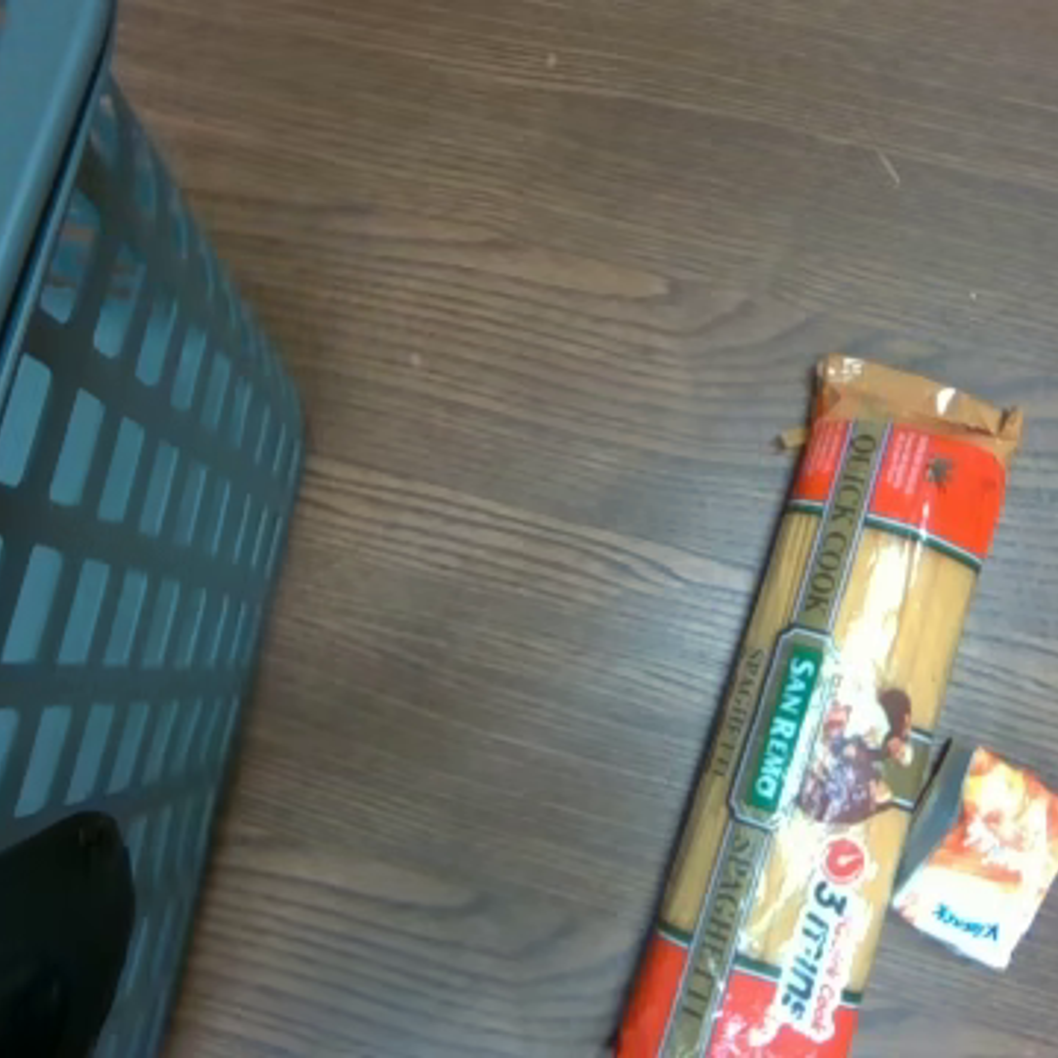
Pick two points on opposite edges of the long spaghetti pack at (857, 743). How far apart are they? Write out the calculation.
Actual size: about 8.5 cm
Opposite edges: (725, 703), (930, 765)
Apparent size = sqrt((930 - 725)^2 + (765 - 703)^2) = 214 px
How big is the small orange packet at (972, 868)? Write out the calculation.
Actual size: about 7.5 cm
Opposite edges: (934, 938), (1026, 771)
Apparent size = sqrt((1026 - 934)^2 + (938 - 771)^2) = 191 px
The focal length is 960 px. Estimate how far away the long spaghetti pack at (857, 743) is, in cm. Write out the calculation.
Depth = focal length * actual size / apparent size = 960 * 8.5 / 214 = 38.1 cm
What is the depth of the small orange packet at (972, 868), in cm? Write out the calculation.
Depth = focal length * actual size / apparent size = 960 * 7.5 / 191 = 37.7 cm
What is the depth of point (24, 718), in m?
0.220
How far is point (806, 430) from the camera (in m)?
0.423
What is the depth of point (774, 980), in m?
0.358
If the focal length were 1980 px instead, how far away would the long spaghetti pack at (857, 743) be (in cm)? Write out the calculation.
Depth = focal length * actual size / apparent size = 1980 * 8.5 / 214 = 78.6 cm
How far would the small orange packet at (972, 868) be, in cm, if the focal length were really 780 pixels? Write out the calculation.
Depth = focal length * actual size / apparent size = 780 * 7.5 / 191 = 30.6 cm
